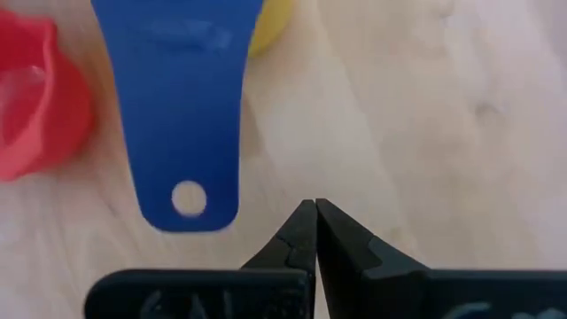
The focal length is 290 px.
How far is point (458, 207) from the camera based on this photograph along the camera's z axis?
120 mm

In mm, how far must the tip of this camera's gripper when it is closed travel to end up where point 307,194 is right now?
12

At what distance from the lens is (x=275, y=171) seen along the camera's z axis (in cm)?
12.1

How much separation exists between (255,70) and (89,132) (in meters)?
0.076

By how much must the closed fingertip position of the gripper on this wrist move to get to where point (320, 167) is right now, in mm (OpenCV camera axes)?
(4, -16, 12)

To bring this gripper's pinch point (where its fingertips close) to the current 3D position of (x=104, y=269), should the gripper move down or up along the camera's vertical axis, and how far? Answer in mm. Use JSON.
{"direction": "down", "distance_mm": 25}

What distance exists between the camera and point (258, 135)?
0.123m

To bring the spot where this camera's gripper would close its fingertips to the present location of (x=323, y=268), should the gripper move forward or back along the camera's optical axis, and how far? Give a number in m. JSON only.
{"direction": "back", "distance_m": 0.019}

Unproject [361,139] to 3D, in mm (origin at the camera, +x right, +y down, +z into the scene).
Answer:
(32, -10, 123)

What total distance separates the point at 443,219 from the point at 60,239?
15.8 centimetres

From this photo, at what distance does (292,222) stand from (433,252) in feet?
0.233

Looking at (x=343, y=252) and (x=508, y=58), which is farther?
(x=508, y=58)

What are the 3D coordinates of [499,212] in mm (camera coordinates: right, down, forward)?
(90, 21, 120)

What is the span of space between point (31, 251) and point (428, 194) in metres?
0.165

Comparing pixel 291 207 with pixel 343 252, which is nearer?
pixel 343 252

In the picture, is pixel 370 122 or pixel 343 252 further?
pixel 370 122

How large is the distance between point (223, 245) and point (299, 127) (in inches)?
2.29

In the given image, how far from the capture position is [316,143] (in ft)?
0.402

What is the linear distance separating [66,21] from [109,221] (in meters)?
0.092

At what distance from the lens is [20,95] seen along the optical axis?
0.118 meters

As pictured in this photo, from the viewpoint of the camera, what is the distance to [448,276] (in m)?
0.035

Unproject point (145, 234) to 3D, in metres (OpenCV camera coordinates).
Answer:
(-0.057, 0.030, 0.118)

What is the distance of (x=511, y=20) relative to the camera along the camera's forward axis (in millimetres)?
129

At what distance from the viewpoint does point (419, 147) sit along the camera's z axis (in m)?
0.123

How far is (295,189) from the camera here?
120mm
